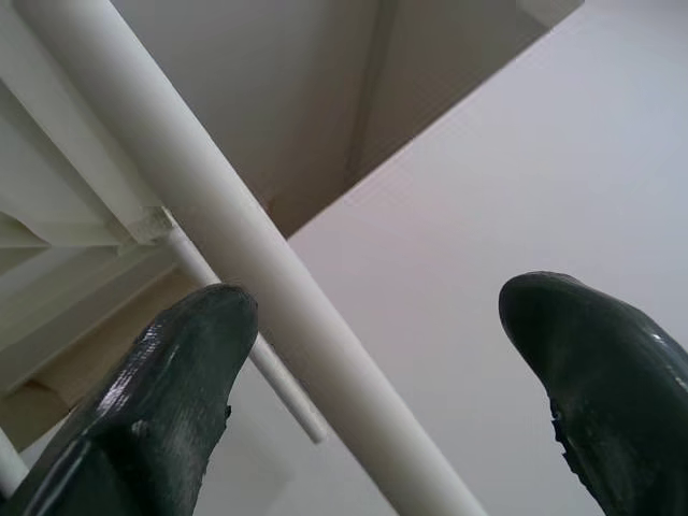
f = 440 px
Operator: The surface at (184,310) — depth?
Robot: 76 millimetres
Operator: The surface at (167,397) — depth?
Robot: 62 millimetres
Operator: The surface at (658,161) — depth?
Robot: 848 millimetres
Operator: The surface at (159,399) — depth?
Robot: 61 millimetres
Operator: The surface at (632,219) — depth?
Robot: 810 millimetres
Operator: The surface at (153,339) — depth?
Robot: 68 millimetres
